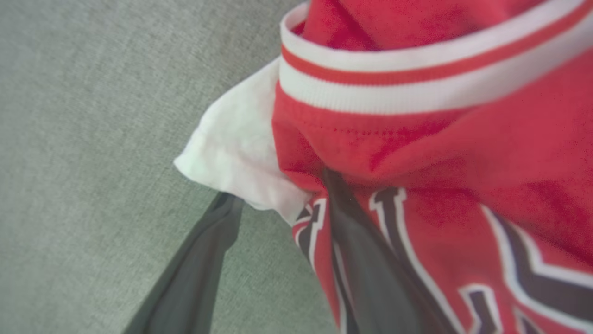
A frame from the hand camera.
[request] Checking: how far is point column 264, row 289 from point column 78, row 248, in meters? Use a full sentence.
[reply] From point column 264, row 289 to point column 78, row 248 it is 0.089 metres.
[request] Depth reading at point column 179, row 118, in meters? Use a full sentence.
[reply] The z-distance from the camera to point column 179, row 118 is 0.086 metres.
[request] What's the spatial distance between point column 146, row 186 and point column 197, row 77, in meters? Use a full sentence.
[reply] The distance of point column 146, row 186 from point column 197, row 77 is about 0.049 metres.
[request] how far point column 197, row 281 from point column 179, row 118
Give it in meters. Use a full sentence.
[reply] distance from point column 197, row 281 to point column 179, row 118 is roughly 0.058 metres
[request] Work out how far point column 146, row 186 is from the camera's viewpoint. Give it in meters. Use a full sentence.
[reply] From where the picture was taken, point column 146, row 186 is about 0.092 metres away.
[request] I want to know how far point column 197, row 281 is from the camera. Give it in meters. Use a full sentence.
[reply] The range from the camera to point column 197, row 281 is 0.063 metres.
